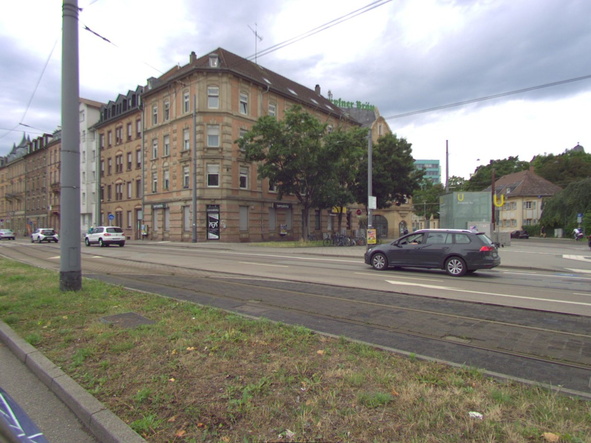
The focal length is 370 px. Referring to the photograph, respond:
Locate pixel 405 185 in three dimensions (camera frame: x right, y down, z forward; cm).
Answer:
(1245, -394, 4187)

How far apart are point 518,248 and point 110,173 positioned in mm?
47209

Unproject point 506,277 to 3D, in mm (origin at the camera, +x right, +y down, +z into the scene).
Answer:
(6748, 1718, 11727)

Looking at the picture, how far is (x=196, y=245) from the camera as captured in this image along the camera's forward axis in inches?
1246

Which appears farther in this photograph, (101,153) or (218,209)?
(101,153)

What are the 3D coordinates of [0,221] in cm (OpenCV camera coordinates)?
(-5875, 7, 7374)

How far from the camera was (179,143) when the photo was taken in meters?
35.5

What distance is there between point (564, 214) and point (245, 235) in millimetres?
51512

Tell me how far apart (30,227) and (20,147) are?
18164mm

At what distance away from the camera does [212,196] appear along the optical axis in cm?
3338

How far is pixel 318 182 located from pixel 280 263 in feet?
47.9

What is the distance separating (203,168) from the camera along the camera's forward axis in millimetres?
33434

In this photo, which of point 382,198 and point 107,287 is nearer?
point 107,287

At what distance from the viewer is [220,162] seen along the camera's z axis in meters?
33.5

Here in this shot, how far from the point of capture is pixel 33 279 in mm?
10052

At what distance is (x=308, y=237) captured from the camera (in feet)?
122

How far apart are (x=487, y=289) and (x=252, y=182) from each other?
28.9 metres

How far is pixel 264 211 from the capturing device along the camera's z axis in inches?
1472

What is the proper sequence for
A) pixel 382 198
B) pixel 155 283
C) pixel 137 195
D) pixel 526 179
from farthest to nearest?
pixel 526 179 > pixel 137 195 > pixel 382 198 > pixel 155 283

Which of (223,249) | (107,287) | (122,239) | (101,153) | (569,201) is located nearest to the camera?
(107,287)

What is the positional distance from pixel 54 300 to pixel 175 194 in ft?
99.0

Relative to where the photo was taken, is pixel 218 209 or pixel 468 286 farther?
pixel 218 209

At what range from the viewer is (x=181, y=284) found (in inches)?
389
